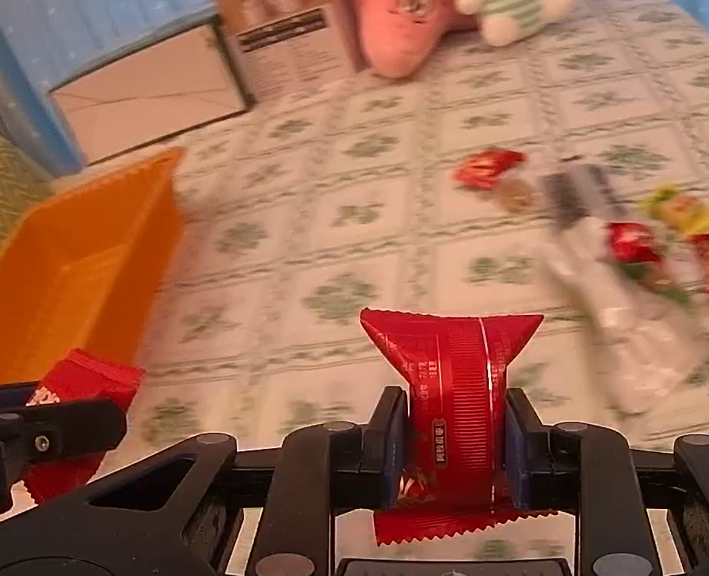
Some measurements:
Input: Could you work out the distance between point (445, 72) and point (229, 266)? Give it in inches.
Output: Approx. 11.9 inches
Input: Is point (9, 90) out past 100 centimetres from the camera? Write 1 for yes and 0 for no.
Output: 1
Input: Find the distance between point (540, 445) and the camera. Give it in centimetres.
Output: Approx. 9.9 centimetres
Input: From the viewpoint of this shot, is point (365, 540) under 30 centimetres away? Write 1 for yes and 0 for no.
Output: 1
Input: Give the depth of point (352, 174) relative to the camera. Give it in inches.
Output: Approx. 18.4 inches
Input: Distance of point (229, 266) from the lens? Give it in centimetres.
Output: Approx. 44.5 centimetres
